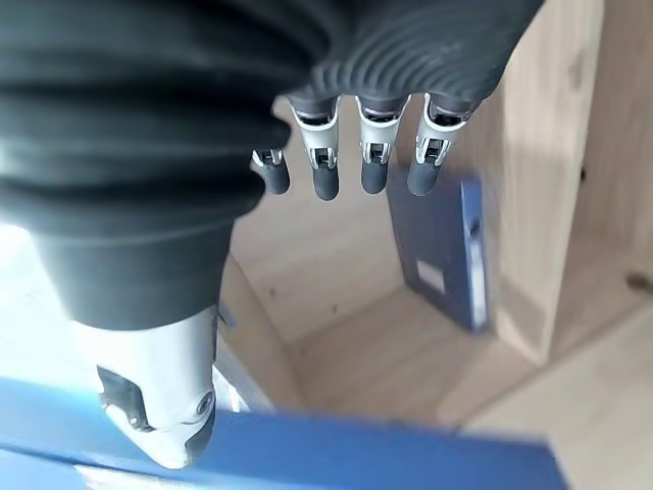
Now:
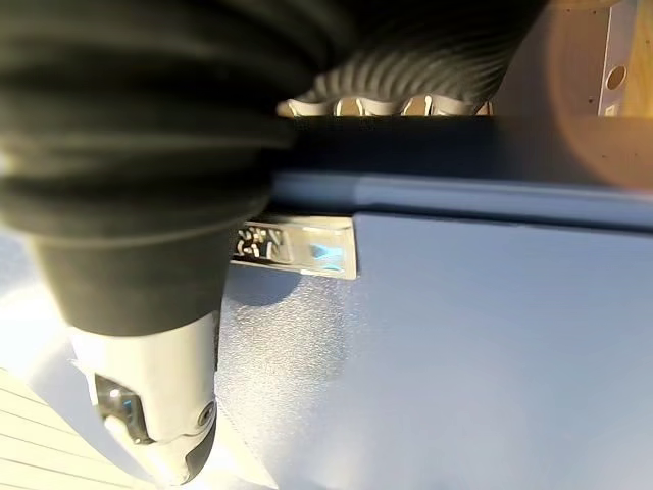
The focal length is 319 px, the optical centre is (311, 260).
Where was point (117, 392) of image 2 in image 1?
on the gripper
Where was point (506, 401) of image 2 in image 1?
out of view
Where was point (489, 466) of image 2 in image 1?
out of view
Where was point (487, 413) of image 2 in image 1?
out of view
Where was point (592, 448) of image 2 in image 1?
out of view
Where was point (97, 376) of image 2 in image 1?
on the gripper
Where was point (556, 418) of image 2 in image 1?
out of view
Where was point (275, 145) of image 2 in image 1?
on the gripper
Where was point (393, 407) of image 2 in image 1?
out of view
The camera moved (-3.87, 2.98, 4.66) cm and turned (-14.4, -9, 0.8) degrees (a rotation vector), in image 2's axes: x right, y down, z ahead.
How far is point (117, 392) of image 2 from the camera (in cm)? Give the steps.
Match in image 1: it moves with the camera, so can't triangulate
Depth by eye ≈ 10.3 cm
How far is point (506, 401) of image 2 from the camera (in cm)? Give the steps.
Match in image 1: out of view, so can't triangulate
Depth by eye ≈ 10.2 cm
